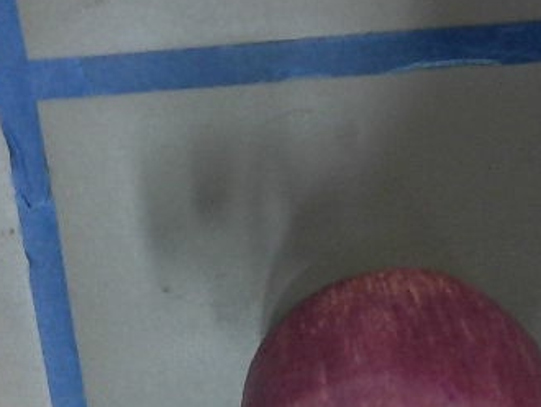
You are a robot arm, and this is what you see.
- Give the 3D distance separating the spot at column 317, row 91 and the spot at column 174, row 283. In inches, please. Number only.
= 2.5
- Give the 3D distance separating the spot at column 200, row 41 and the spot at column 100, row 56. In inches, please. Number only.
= 1.0
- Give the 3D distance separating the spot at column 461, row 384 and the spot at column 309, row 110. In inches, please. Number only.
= 3.0
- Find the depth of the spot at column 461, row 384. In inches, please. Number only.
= 5.8
